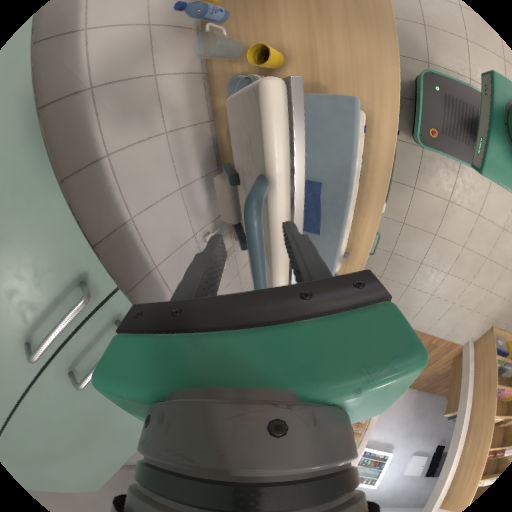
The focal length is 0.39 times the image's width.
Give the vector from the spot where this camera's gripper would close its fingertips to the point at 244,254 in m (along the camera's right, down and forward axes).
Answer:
(-0.063, 0.007, 0.942)

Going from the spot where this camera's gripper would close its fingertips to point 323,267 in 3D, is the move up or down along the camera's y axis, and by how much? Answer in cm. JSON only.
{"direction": "down", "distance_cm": 2.2}

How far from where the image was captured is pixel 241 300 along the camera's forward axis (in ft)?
0.239

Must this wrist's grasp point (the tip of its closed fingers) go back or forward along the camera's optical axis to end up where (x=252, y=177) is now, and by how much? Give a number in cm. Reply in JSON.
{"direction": "forward", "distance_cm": 12.6}

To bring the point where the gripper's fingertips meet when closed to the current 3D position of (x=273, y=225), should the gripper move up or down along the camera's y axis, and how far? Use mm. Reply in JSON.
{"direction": "up", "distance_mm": 29}

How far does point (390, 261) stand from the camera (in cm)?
146.0

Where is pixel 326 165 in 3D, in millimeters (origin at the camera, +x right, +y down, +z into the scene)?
(176, -226, 439)

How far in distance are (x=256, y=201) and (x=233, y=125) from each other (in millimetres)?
259

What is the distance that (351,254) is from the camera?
67.1 cm

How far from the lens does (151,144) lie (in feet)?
1.511

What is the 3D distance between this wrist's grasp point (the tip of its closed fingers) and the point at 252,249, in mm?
42

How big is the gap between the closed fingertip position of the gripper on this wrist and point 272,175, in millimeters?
103

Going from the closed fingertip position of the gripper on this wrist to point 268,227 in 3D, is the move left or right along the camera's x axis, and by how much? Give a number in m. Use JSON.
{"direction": "right", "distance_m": 0.021}

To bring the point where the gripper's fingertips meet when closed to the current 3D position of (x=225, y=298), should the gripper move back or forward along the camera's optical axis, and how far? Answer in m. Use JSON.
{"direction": "back", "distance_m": 0.109}

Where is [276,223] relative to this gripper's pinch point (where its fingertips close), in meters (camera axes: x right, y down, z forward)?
(0.032, -0.032, 0.100)

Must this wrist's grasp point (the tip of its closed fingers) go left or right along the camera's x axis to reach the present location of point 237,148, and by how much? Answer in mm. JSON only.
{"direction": "left", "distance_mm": 36}

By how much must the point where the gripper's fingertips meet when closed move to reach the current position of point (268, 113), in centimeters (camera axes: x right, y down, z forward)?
(1.6, -14.6, -0.1)

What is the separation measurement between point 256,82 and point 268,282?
356mm

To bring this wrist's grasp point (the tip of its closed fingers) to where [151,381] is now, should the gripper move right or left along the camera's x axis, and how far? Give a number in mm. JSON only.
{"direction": "left", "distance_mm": 28}

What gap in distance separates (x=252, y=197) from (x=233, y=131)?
261mm
